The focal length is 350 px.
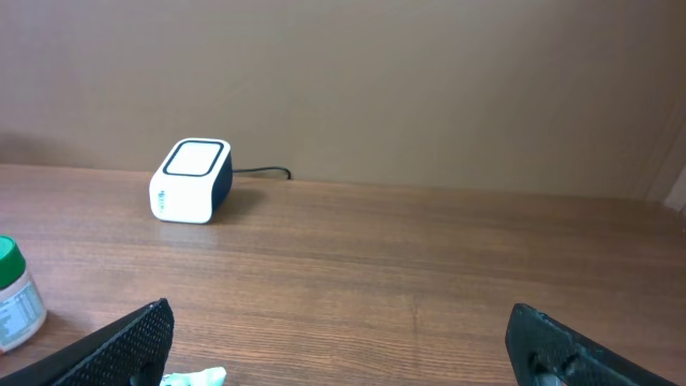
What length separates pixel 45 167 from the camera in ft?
2.148

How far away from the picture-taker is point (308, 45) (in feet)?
1.801

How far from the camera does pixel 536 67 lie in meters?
0.544

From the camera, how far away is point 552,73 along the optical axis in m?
0.548

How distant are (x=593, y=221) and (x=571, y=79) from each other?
22.8cm

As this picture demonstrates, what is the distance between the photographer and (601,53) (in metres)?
0.531

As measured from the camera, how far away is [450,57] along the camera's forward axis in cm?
54.5

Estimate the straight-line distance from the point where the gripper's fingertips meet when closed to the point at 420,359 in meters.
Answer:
0.247

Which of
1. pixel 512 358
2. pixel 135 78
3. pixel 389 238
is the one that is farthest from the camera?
pixel 135 78

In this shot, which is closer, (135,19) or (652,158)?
(135,19)

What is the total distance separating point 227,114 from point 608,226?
0.646 m

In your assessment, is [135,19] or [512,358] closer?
[512,358]

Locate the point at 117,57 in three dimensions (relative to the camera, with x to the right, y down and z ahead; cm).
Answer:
(-37.0, -22.3, 57.3)

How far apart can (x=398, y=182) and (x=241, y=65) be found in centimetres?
33.7

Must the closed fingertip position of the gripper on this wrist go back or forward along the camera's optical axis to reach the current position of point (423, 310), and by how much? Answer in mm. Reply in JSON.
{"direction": "forward", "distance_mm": 263}

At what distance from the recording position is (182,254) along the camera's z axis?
16.80 inches

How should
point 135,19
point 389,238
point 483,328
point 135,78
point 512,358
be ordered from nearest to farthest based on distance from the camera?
point 512,358
point 483,328
point 389,238
point 135,19
point 135,78

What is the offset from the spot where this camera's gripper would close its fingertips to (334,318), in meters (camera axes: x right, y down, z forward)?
(-0.005, 0.090, 0.247)

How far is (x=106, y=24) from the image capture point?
55.0cm

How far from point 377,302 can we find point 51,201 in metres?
0.529

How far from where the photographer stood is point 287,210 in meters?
0.538

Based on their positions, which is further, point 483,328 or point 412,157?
point 412,157

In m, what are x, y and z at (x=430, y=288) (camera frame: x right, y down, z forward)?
(0.101, 0.109, 0.388)

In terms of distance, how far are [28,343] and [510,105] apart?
67.5 centimetres

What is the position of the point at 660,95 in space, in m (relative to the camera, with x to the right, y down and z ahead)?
(0.516, -0.154, 0.554)

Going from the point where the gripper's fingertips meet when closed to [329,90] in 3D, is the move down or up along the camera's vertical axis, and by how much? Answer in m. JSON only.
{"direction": "up", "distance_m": 0.203}

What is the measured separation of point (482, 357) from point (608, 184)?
50.4 centimetres
